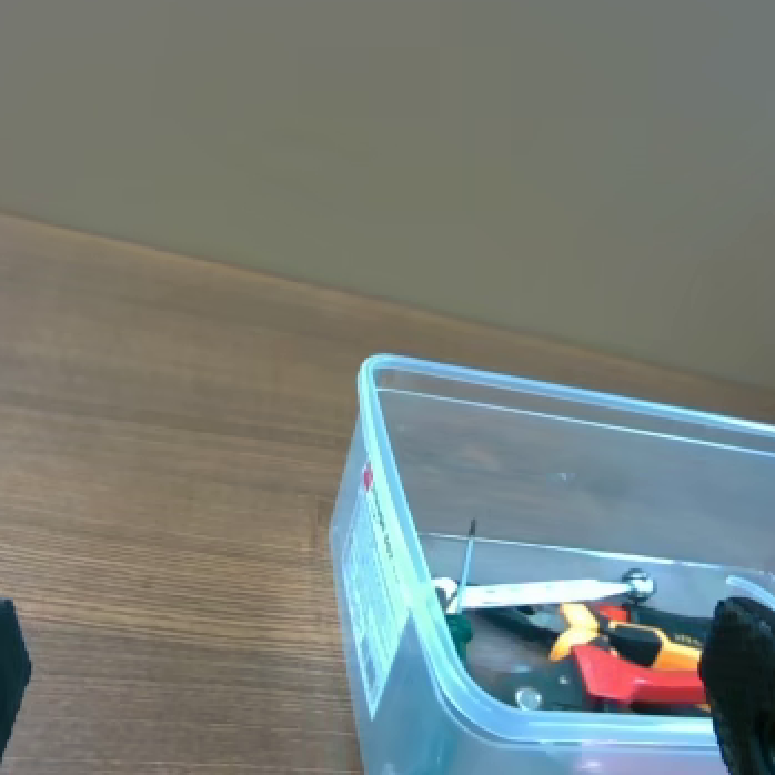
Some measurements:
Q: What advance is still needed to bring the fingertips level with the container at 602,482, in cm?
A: 24.8
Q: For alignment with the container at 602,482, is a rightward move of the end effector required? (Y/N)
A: Y.
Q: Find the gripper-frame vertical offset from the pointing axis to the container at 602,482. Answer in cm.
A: down: 14.6
